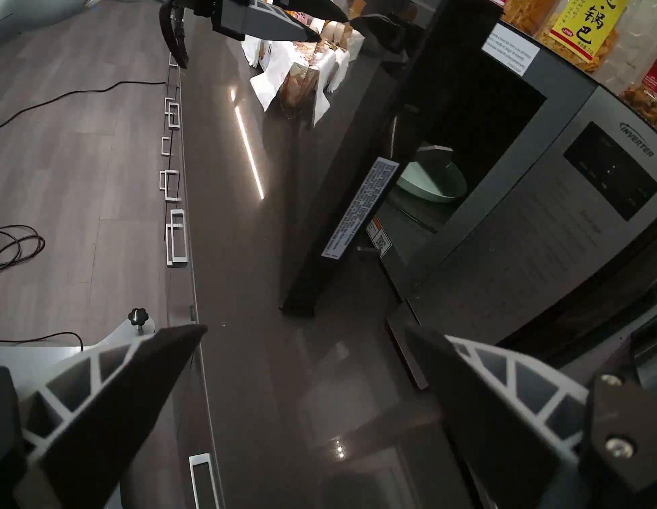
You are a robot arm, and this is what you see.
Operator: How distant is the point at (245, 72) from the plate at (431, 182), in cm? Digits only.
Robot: 50.1
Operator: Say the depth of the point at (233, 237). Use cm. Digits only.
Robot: 38.6
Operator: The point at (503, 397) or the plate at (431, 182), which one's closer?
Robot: point at (503, 397)
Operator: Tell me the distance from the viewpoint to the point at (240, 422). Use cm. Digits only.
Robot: 26.3
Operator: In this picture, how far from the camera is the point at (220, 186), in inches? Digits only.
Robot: 17.1
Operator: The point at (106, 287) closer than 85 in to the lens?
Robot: yes
